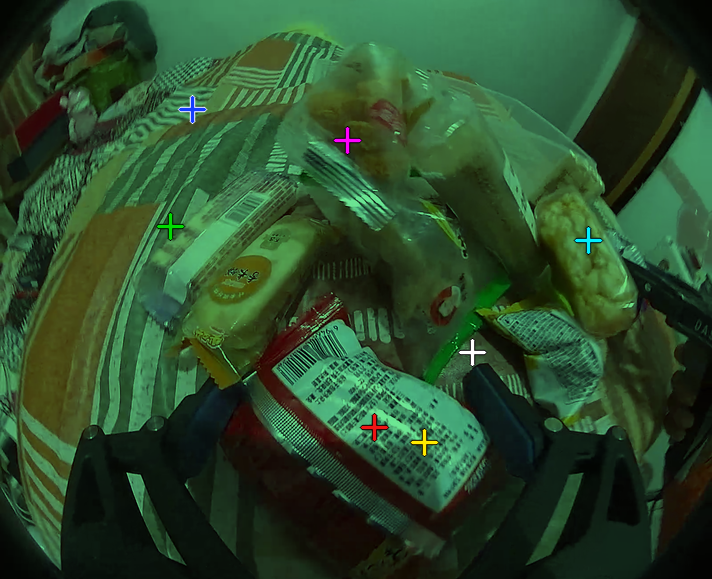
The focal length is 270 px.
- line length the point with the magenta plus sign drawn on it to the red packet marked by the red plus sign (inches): 3.9
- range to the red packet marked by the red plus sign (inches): 2.9
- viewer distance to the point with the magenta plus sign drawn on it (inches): 3.6
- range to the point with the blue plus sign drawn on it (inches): 13.4
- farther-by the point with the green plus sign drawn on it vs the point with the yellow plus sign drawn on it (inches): 2.8
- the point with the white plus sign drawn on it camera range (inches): 4.6
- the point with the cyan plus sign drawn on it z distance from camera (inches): 3.7
